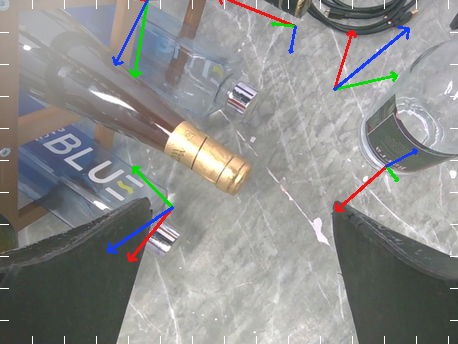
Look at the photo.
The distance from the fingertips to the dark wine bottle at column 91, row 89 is 6.3 inches.
